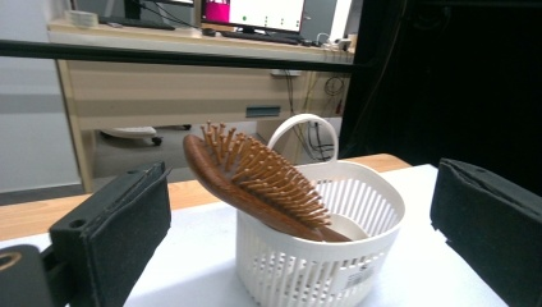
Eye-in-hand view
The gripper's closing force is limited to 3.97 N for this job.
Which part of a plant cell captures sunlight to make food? The chloroplast
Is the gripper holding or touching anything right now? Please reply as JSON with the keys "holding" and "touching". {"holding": null, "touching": null}
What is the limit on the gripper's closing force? The closing force is limited to 3.97 N.
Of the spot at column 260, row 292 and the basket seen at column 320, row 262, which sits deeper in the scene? The spot at column 260, row 292
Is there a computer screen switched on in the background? Yes, a lit screen can be seen on the desk in the background.
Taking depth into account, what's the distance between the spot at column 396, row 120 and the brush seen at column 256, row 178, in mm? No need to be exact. 1486 mm
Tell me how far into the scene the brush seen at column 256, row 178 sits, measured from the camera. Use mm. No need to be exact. 174 mm
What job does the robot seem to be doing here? It seems to be putting a wooden hairbrush into a white basket or taking it out.
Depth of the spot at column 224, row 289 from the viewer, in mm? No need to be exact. 262 mm
